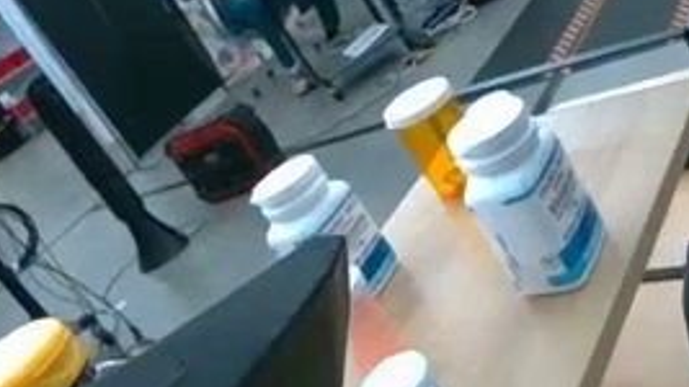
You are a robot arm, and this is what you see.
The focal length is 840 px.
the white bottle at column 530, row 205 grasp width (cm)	4.7
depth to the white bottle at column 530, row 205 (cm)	35.8
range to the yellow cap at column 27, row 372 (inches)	9.9
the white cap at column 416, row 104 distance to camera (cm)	49.7
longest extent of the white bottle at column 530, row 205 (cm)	9.4
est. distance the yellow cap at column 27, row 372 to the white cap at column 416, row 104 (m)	0.283
